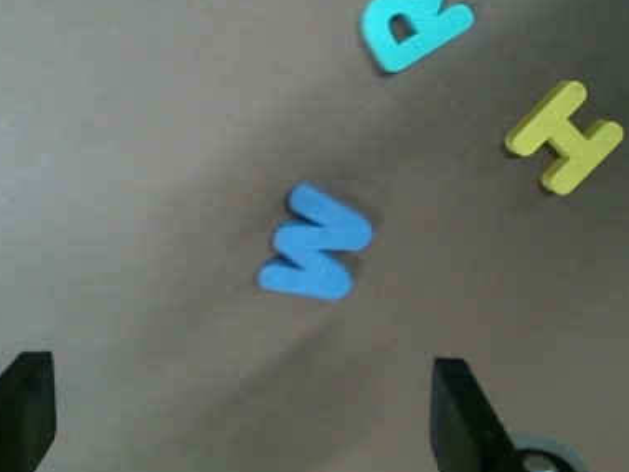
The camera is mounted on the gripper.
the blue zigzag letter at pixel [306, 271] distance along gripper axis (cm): 5.9
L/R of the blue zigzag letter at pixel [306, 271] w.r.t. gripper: right
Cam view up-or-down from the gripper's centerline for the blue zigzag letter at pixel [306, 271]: up
